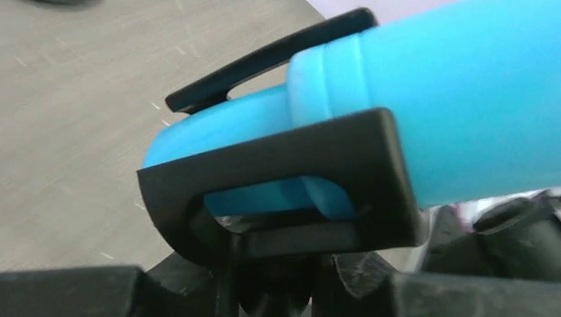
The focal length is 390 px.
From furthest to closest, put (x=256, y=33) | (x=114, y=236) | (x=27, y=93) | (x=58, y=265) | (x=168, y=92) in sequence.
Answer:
(x=256, y=33)
(x=168, y=92)
(x=27, y=93)
(x=114, y=236)
(x=58, y=265)

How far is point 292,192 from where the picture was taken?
71 millimetres

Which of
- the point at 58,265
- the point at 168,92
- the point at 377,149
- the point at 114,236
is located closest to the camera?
the point at 377,149

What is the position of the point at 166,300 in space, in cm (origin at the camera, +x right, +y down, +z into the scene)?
(-1.3, 1.6, 4.3)

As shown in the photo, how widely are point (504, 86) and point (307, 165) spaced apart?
0.031 metres

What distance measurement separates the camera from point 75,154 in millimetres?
291

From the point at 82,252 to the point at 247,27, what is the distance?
1.136 feet

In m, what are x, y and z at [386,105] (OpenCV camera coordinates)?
(0.016, -0.008, 0.060)

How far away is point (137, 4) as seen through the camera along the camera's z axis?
1.369 feet

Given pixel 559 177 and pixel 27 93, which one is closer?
pixel 559 177

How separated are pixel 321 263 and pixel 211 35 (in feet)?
1.337

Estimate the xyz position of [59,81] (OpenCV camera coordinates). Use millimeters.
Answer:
(-180, -62, 318)

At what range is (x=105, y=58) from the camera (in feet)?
1.167

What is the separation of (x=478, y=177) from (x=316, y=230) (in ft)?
0.094

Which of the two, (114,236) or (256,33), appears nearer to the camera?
(114,236)

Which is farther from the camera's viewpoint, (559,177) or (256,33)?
(256,33)

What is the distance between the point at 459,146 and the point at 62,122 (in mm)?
310

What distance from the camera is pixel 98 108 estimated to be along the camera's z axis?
0.323 metres

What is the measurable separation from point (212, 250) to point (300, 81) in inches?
1.44

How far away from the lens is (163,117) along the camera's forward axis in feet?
1.156

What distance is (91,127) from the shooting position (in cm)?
31.1

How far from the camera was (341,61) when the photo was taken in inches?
2.54

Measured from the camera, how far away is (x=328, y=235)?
2.76 inches
